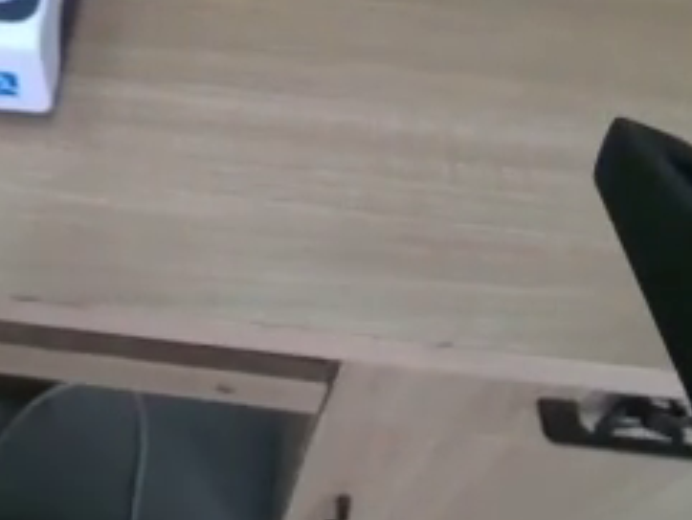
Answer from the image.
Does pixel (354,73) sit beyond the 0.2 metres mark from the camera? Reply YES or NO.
YES
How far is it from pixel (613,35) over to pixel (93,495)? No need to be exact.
Approximately 0.80 metres
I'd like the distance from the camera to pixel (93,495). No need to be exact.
Approximately 1.09 metres
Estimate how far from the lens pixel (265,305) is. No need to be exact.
Approximately 0.44 metres
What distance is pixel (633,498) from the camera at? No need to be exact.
Approximately 0.71 metres
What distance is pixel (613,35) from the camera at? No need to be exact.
Approximately 0.56 metres
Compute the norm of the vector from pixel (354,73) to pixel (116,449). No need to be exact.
Approximately 0.74 metres
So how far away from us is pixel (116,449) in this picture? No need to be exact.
Approximately 1.11 metres
